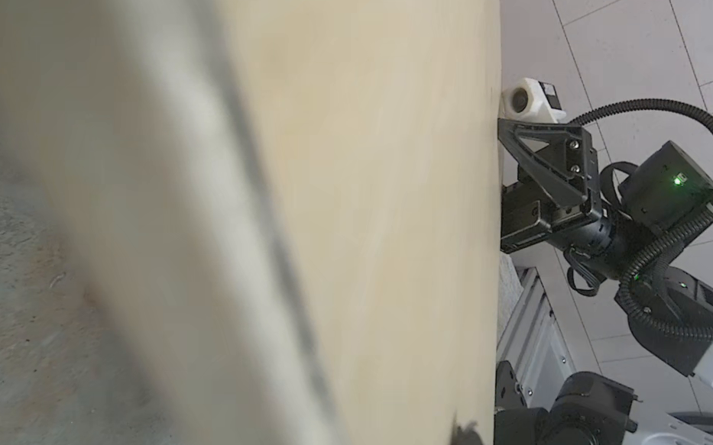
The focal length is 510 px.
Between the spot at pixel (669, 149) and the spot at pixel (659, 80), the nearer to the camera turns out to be the spot at pixel (669, 149).
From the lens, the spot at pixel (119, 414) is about 29 centimetres away.
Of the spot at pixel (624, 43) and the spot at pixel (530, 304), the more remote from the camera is the spot at pixel (530, 304).
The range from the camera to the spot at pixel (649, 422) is 47 centimetres.
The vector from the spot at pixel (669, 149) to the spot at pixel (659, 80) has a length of 27 centimetres.
